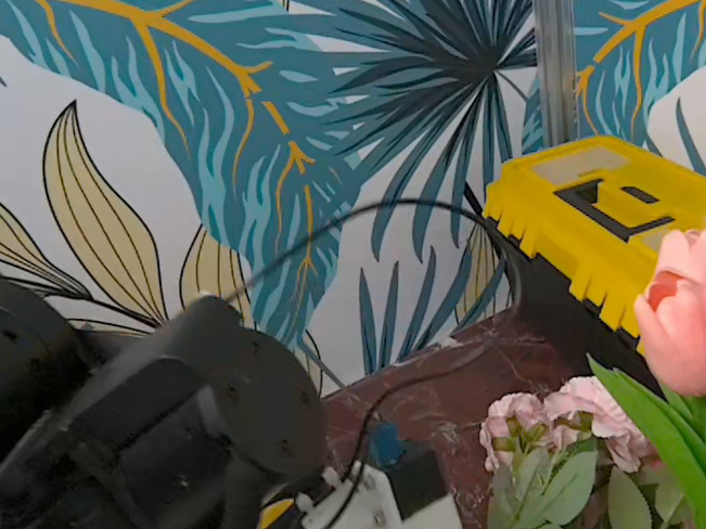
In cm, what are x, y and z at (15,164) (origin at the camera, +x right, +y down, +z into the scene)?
(-28.7, -8.0, 68.7)

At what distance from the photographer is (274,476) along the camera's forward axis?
25.9 centimetres

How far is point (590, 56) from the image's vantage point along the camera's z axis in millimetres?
838

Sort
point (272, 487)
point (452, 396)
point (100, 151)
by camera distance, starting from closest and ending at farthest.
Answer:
point (272, 487)
point (100, 151)
point (452, 396)

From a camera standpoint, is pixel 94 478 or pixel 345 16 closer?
pixel 94 478

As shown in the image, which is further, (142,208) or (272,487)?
(142,208)

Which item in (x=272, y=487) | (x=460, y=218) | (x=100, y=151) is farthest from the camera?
(x=460, y=218)

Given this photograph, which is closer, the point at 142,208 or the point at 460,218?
the point at 142,208

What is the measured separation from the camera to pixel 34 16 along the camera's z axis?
2.157 ft

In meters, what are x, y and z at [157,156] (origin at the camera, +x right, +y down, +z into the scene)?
(-0.180, -0.095, 0.734)

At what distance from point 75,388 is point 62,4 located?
451 mm

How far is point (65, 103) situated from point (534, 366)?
512mm

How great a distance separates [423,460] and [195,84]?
475mm

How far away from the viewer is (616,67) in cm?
80.5

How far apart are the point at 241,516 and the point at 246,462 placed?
22 millimetres

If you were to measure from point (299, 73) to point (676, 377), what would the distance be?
586mm

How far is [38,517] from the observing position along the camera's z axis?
0.925 feet

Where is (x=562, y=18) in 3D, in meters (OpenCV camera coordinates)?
(0.252, -0.270, 0.847)

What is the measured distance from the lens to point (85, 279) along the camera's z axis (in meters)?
0.74

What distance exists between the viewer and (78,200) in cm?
71.7

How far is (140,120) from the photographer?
0.72 m

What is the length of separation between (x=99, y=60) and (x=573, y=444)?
50.9 centimetres

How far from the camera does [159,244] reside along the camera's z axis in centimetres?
76.0
